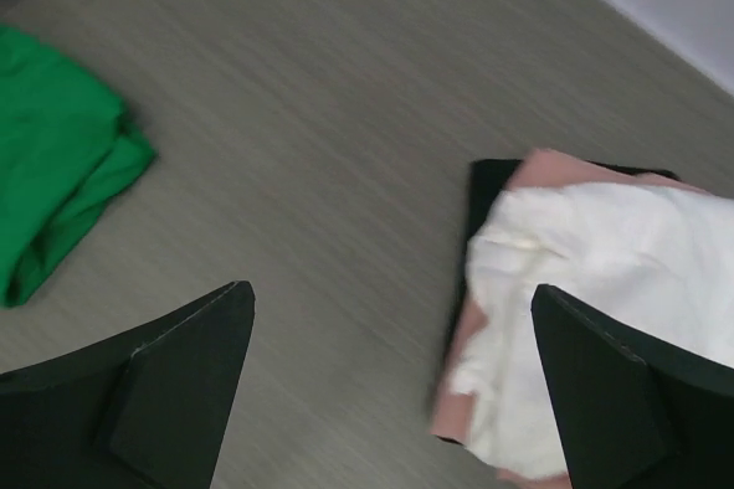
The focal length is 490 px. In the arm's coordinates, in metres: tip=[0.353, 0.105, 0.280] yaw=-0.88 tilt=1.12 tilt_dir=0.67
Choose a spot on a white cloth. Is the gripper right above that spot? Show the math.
White cloth: pixel (686, 266)
Going straight down, the gripper lands at: (377, 334)
Error right in the picture ≈ 0.222 m
Error up in the picture ≈ 0.047 m
Picture right, in the arm's axes = (cos(yaw), sin(yaw)) = (cos(-0.88), sin(-0.88)) = (0.637, -0.771)
Picture up, in the arm's axes = (-sin(yaw), cos(yaw)) = (0.771, 0.637)
Move = error right * picture right + error up * picture up = 0.222 * (0.637, -0.771) + 0.047 * (0.771, 0.637) = (0.178, -0.141) m
Target = tip + move = (0.353, 0.105) + (0.178, -0.141) = (0.531, -0.036) m
Length of the move = sqrt(0.178^2 + (-0.141)^2) = 0.227 m
Lined up (within 0.02 m)? 0.227 >= 0.02, so no
